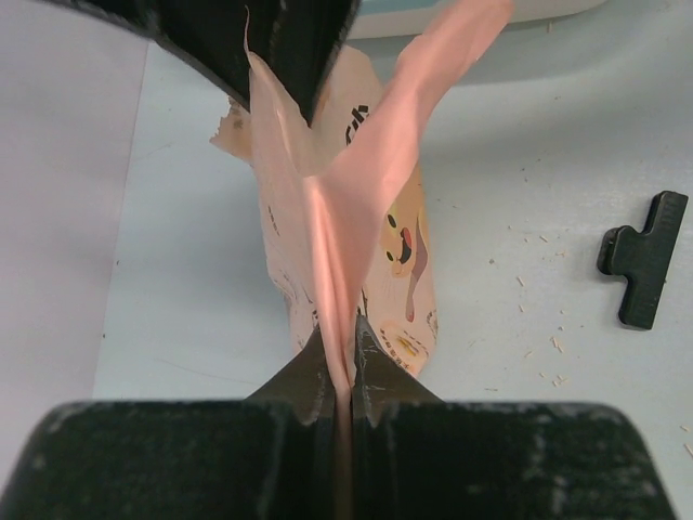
The range from the camera to the spot at pixel <591, 68> is 339 mm.
Of the spot at pixel <534, 336> and the spot at pixel <257, 213>, the more distant from the viewpoint is the spot at pixel <257, 213>.
The camera's distance to the spot at pixel <82, 249> comes out to 491 mm.
The segment joining the spot at pixel <60, 101> and the spot at pixel <82, 249> has a length of 165 mm.
